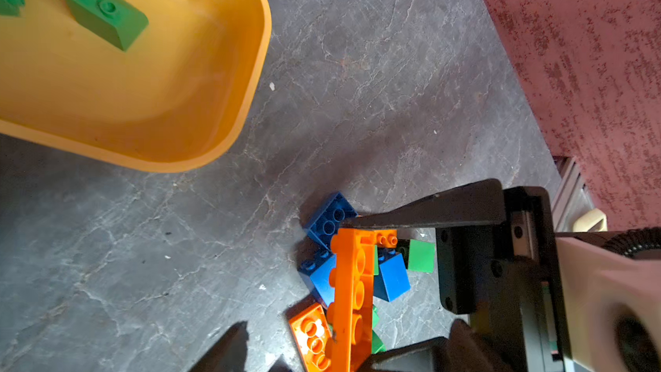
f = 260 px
The remaining forward travel before the fingers are even with the orange oblong brick at (x=352, y=245) is 4 centimeters.
Ignoring sideways offset, the blue square brick at (x=336, y=210) is ahead of the fingertips along the gripper's axis by 17 centimeters.
The green block at (x=99, y=9) is positioned to the gripper's left.
The small blue cube at (x=391, y=281) is located 19 centimeters from the end effector's fingertips.
As far as I can tell, the green block at (x=99, y=9) is 18 centimeters from the camera.
With respect to the gripper tips, the lateral displacement of the blue square brick at (x=336, y=210) is 1 centimeter left.
